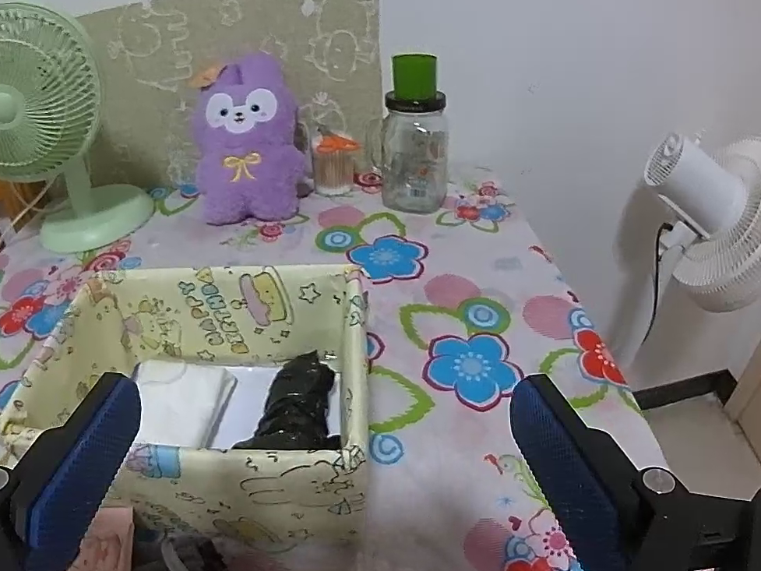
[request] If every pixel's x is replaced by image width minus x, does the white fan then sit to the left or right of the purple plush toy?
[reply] left
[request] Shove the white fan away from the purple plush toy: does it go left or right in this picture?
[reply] right
